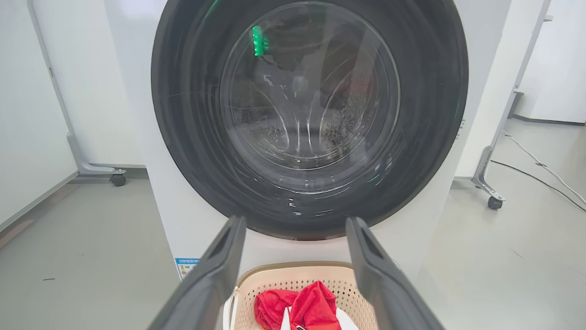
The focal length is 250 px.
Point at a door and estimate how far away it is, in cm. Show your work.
Pixel: (186, 130)
Endpoints: (157, 120), (460, 120)
Size in pixels = 460 - 157 = 303 px
Actual size ≈ 46.0 cm
Depth = focal length × actual size / size in pixels = 250 × 46.0 / 303 = 38.0 cm
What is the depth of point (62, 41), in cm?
82.6
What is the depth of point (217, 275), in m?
0.073
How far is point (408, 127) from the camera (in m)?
0.410
